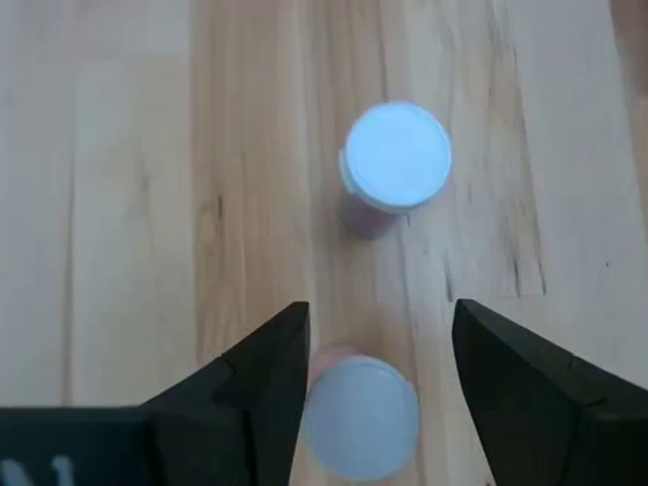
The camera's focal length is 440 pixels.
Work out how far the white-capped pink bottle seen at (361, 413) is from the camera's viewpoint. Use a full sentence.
Relative to the camera, the white-capped pink bottle seen at (361, 413) sits at a depth of 3.8in.
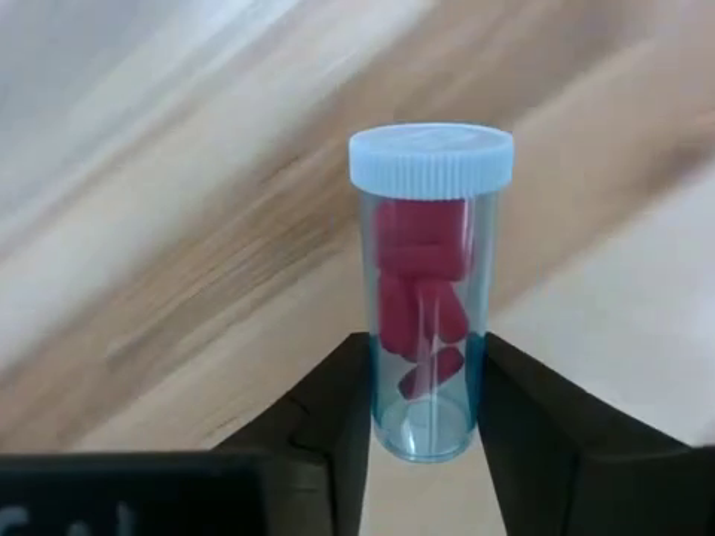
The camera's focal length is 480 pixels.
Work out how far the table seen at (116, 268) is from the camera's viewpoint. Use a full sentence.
Relative to the camera, the table seen at (116, 268) sits at a depth of 5.0in.
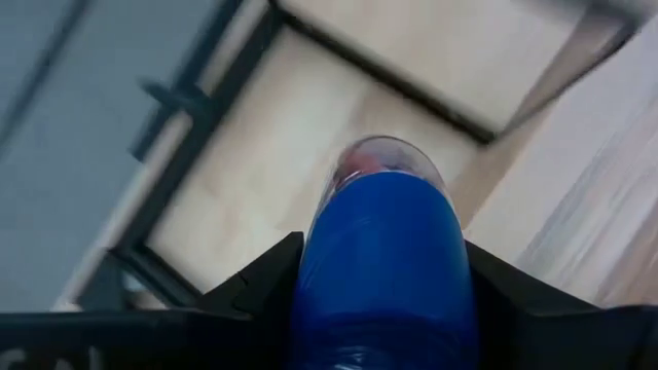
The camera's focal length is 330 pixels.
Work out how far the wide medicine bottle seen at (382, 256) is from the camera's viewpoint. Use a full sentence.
Relative to the camera, the wide medicine bottle seen at (382, 256) sits at a depth of 2.8in.
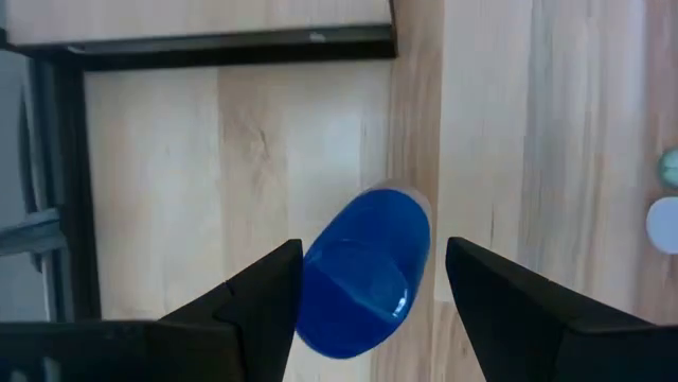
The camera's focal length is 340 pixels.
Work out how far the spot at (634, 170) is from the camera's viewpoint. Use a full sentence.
Relative to the camera, the spot at (634, 170) sits at a depth of 6.8in.
